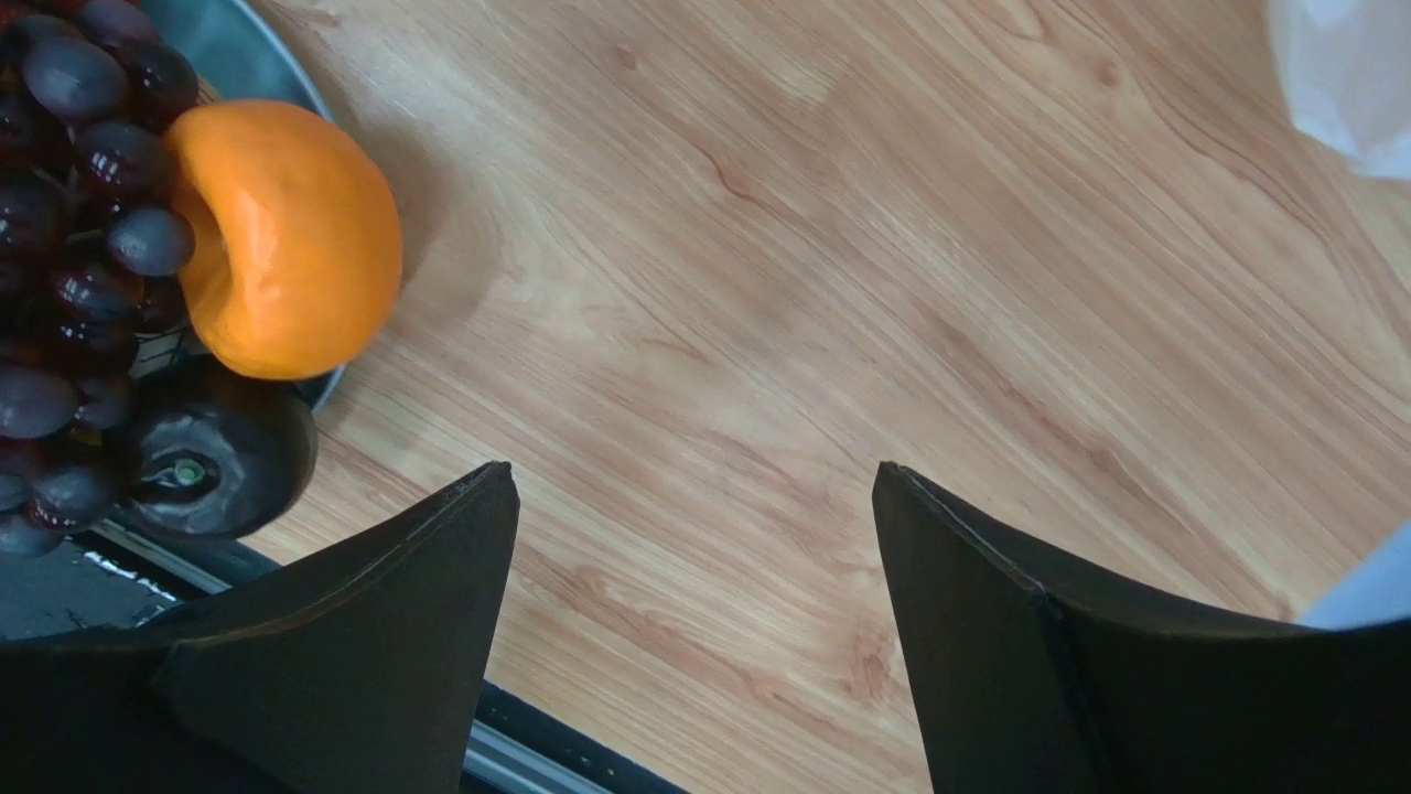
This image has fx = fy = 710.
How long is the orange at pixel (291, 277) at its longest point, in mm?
83 mm.

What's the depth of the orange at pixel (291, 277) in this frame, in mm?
202 mm.

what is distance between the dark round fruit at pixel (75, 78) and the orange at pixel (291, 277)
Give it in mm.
66 mm.

